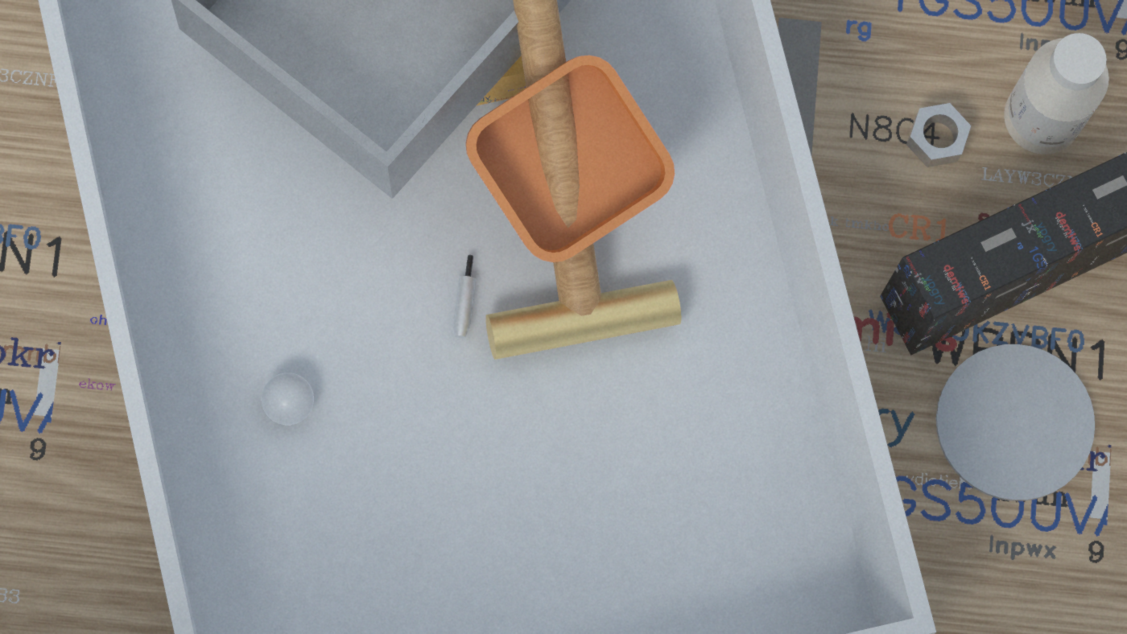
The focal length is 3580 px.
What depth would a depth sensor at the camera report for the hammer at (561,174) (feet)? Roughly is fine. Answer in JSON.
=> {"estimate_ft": 7}
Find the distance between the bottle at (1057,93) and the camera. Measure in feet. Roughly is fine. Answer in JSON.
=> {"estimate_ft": 7}
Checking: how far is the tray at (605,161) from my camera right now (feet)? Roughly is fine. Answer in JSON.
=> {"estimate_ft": 7}
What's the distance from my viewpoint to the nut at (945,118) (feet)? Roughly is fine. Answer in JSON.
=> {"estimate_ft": 7}
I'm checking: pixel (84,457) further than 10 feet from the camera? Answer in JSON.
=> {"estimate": false}
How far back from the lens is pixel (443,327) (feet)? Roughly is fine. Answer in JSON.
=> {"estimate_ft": 7}
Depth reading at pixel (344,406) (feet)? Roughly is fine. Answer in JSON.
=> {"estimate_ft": 7}
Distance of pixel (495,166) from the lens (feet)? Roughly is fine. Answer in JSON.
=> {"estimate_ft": 7}
